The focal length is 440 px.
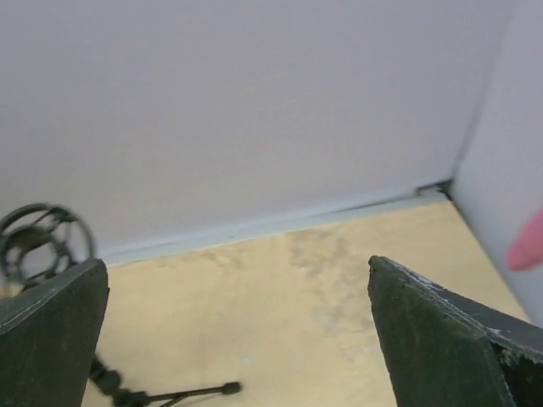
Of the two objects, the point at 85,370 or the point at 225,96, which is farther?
the point at 225,96

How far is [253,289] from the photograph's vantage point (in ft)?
1.914

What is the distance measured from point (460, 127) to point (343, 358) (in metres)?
0.351

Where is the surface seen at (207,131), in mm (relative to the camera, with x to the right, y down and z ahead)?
(-79, -88, 539)

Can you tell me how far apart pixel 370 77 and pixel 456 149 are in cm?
20.6

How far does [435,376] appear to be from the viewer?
0.094 m

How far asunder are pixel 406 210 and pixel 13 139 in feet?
1.753

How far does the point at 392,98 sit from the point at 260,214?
24.5 centimetres

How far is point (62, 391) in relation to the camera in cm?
9.6

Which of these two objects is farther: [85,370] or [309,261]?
[309,261]

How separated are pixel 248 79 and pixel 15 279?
315 millimetres

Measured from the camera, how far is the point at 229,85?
50.1 cm

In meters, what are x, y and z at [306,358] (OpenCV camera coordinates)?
(0.041, 0.181, 0.512)

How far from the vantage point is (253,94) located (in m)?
0.516

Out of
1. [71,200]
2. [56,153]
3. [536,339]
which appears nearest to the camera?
[536,339]

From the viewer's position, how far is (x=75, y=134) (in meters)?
0.503

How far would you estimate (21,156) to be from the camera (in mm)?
506

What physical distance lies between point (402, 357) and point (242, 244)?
53.4cm

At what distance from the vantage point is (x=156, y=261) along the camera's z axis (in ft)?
2.062

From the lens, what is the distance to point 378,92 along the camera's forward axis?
21.69 inches

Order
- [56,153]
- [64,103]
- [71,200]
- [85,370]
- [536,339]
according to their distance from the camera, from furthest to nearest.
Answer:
[71,200] > [56,153] > [64,103] > [85,370] > [536,339]

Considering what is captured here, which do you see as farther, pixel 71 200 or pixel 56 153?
pixel 71 200

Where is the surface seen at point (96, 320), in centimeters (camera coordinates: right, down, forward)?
(-4.9, 3.3, 11.9)
